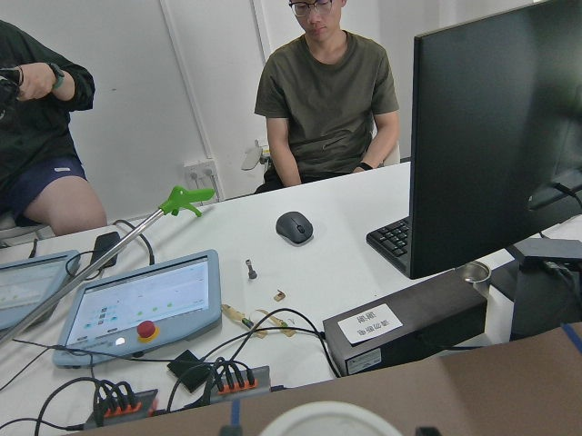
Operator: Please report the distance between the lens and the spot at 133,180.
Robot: about 2.40 metres
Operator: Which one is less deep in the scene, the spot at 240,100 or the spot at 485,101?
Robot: the spot at 485,101
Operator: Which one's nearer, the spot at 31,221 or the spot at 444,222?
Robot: the spot at 444,222
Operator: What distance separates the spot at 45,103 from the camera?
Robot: about 1.35 metres
